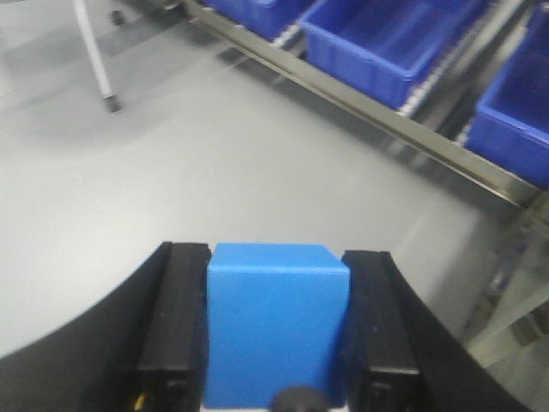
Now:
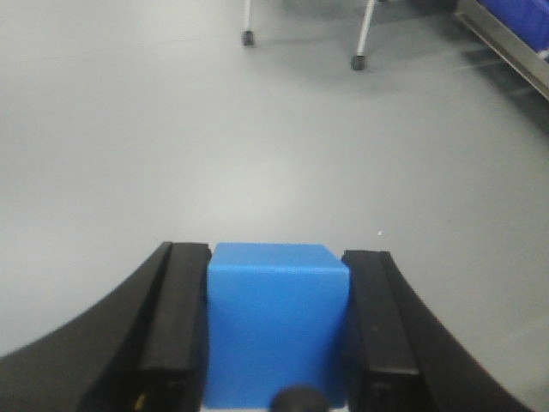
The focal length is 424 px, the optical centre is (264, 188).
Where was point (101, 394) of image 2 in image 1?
on the gripper
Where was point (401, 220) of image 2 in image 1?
[392, 220]
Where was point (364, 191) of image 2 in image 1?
[354, 193]
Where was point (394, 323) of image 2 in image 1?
on the gripper
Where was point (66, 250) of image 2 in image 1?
[53, 259]
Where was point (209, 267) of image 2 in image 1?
moved
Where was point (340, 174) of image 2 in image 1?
[330, 176]
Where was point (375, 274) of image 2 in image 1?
on the gripper
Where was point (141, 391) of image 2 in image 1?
on the gripper
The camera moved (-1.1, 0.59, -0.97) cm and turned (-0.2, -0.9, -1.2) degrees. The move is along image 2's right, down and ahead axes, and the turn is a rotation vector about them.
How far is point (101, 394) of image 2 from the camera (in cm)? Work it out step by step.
Match in image 1: it moves with the camera, so can't triangulate
Depth by eye ≈ 7.5 cm
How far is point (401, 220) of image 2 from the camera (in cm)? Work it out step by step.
Match in image 1: (392, 220)
Lens distortion: small
With the camera's turn undone = (392, 220) rotated by (0.2, 0.9, 1.2) degrees = (399, 221)
Shift in x = 399 - 401 = -2 px, too small to triangulate
Depth by eye ≈ 128.1 cm
